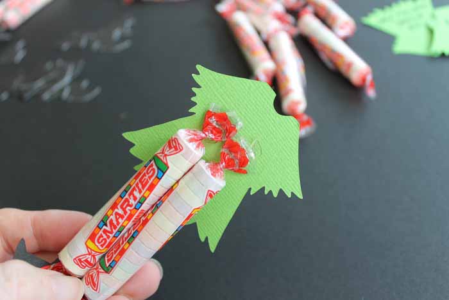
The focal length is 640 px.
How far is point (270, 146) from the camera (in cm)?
18.5
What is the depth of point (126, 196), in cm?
18.6
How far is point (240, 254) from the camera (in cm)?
24.2
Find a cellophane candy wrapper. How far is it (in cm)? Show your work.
Pixel: (142, 192)
Edge pixels: (65, 266), (225, 114)
Size in the image = √((225 − 65)² + (266 − 114)²) = 221 px
True size ≈ 6.4 cm
Depth = focal length × true size ÷ size in the image = 640 × 6.4 ÷ 221 = 18.5 cm
